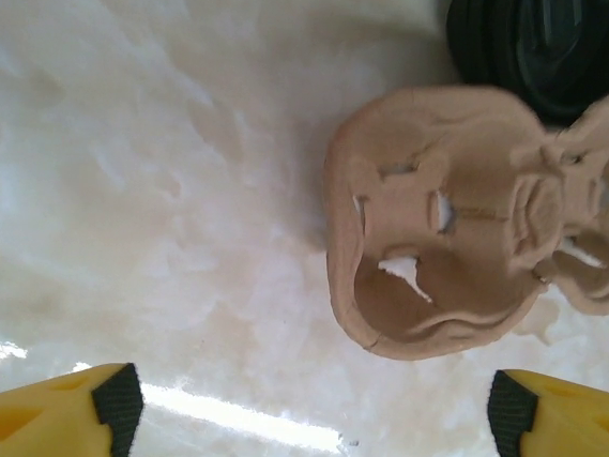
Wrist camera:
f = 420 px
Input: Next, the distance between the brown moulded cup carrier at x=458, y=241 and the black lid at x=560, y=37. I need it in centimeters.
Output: Somewhere around 10.3 centimeters.
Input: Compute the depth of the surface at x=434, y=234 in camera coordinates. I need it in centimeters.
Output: Looks like 21.4 centimeters.
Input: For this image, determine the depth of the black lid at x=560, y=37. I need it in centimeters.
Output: It's about 18.8 centimeters away.
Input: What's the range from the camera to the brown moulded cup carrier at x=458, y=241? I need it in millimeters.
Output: Around 211 millimeters.
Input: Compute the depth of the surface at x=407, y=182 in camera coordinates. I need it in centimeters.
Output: Somewhere near 20.6 centimeters.
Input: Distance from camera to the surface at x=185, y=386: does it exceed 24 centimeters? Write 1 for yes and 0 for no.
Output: 0
